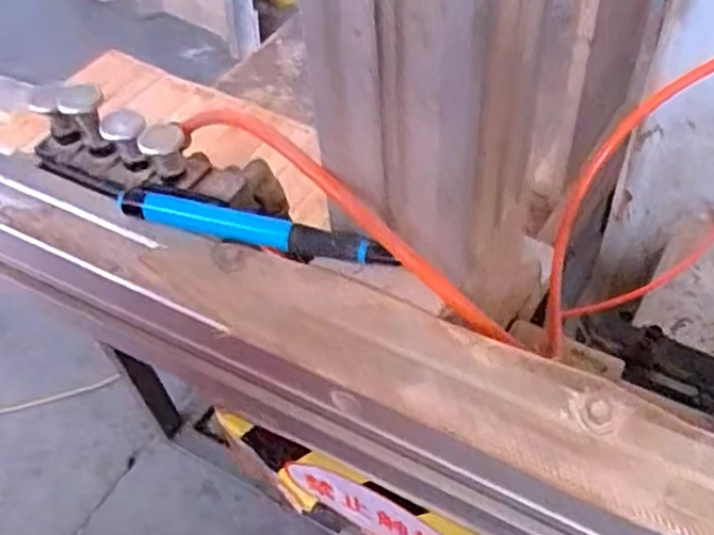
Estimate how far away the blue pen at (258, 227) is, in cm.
29.7
